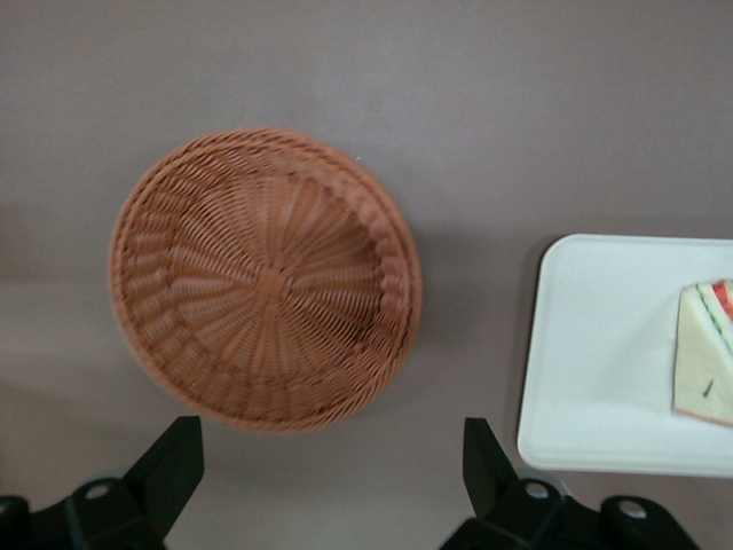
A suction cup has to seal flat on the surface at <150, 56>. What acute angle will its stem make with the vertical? about 0°
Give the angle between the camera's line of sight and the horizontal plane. about 76°
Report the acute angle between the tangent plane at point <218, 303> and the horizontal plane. about 2°
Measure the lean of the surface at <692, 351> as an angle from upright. about 90°
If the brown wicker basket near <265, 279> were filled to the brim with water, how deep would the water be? about 50 mm
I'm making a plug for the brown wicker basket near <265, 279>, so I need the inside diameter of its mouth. about 273 mm
